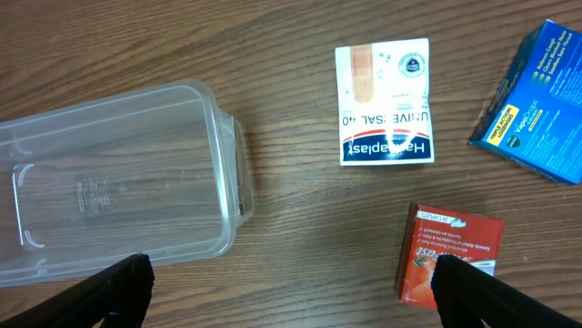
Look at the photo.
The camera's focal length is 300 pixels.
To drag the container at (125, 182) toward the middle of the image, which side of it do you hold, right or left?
right
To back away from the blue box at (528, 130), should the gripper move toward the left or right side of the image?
left
